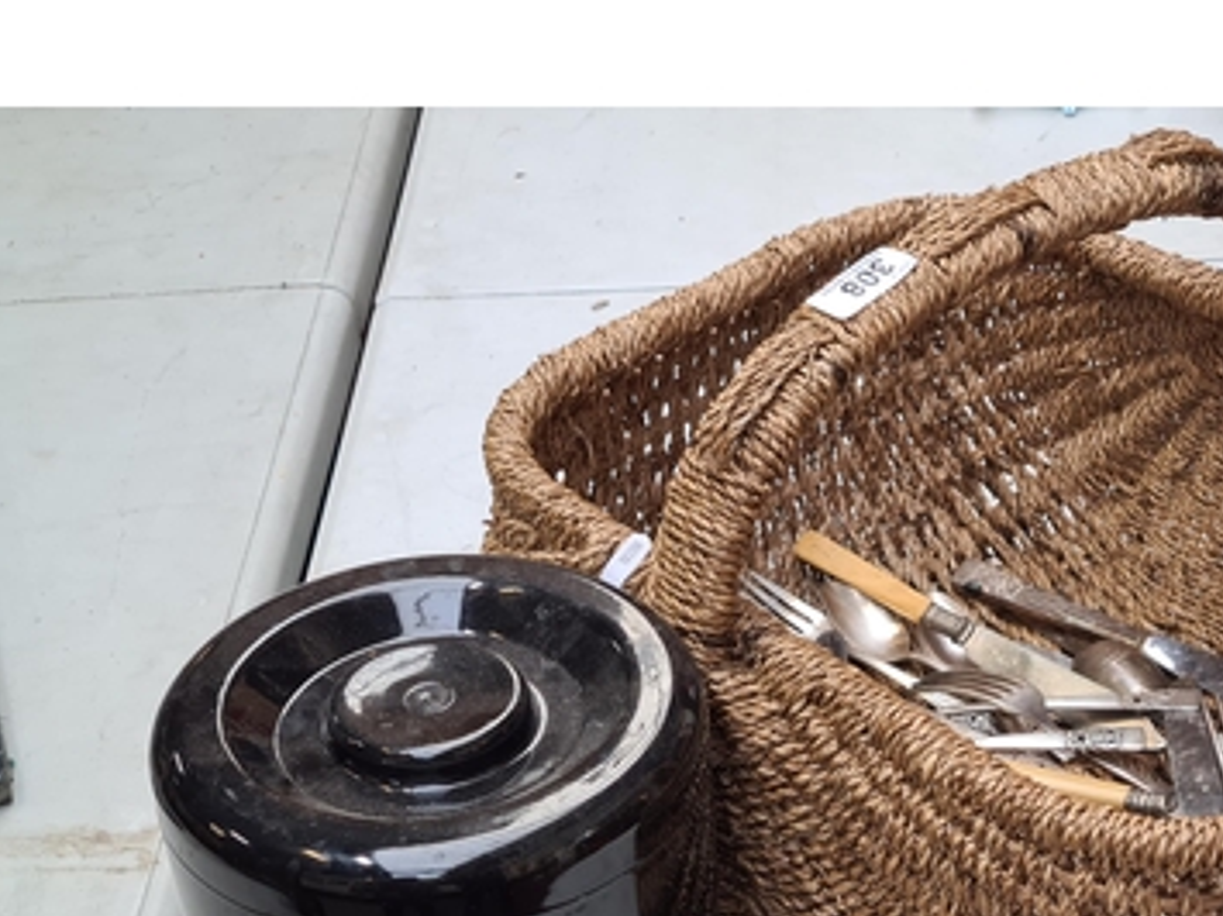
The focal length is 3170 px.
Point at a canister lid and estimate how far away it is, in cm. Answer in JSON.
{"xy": [428, 748], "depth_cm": 102.9}
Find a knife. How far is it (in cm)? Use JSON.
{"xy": [1173, 656], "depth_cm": 131.4}
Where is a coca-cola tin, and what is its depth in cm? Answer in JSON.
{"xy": [456, 910], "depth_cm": 99.7}
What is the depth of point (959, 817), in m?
1.07
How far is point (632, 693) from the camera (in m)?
1.06
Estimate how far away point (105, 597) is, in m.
1.46
